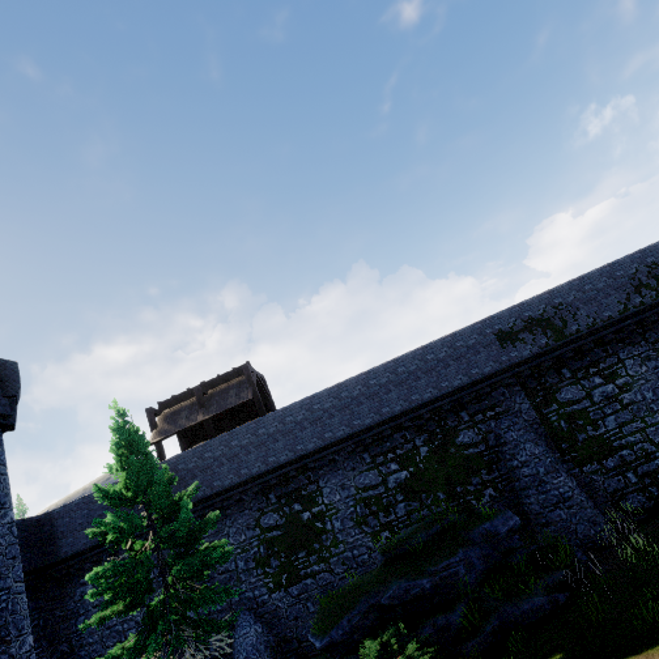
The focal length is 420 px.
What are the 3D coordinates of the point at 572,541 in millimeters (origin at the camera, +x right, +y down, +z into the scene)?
(9272, 8228, 15760)

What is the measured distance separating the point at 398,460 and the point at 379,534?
3.39 metres

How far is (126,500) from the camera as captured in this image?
42.0 feet

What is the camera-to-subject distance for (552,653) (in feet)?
31.7

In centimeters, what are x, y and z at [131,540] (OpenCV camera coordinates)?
(-681, 731, 1358)

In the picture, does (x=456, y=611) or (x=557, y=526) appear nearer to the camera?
(x=456, y=611)

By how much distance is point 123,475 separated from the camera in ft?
44.0

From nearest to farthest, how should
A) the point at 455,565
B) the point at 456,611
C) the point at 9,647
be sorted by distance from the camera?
the point at 456,611 < the point at 455,565 < the point at 9,647

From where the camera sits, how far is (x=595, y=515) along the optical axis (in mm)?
16229

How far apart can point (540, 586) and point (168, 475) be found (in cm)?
1230

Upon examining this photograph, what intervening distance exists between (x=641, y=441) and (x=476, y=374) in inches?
285

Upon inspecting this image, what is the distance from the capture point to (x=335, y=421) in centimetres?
1997

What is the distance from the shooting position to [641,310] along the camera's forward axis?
1951 cm

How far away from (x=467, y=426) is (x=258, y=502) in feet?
34.7

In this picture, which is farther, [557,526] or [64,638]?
[64,638]

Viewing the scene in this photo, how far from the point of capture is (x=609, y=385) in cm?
1911

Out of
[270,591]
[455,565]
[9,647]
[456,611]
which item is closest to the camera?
[456,611]

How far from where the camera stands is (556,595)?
11.8 meters

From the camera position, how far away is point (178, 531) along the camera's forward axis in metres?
12.3

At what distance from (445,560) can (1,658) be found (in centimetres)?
1619

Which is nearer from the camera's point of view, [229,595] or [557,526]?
[229,595]

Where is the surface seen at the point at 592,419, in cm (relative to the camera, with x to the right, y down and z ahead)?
(1167, 410, 1874)

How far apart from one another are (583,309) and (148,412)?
2268 cm
